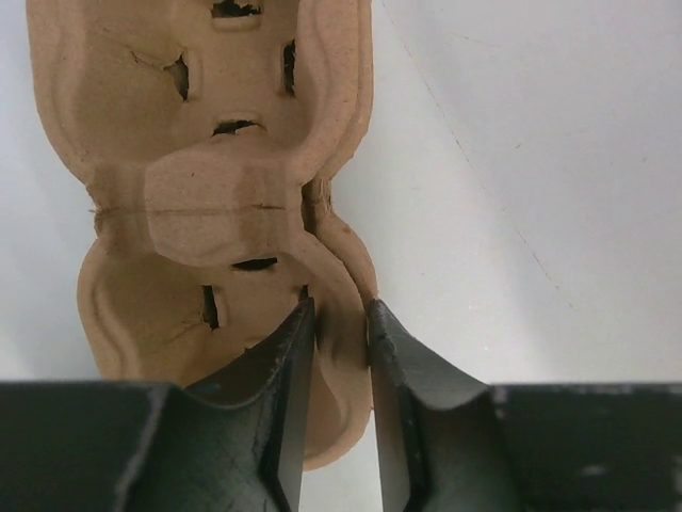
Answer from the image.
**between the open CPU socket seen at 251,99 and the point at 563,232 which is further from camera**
I can't tell, because I don't see any open CPU socket.

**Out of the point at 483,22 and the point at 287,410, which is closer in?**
The point at 287,410, by the look of it.

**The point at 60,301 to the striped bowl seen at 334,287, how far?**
The camera can't see the striped bowl from here.

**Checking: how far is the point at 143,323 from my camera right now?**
The camera is 166 millimeters from the point at 143,323.

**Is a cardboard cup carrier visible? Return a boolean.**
true

